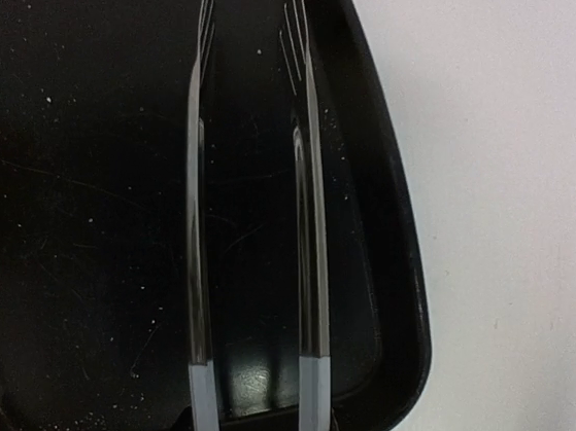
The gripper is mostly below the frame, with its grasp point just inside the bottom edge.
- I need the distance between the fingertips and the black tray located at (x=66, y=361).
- roughly 11.1 cm
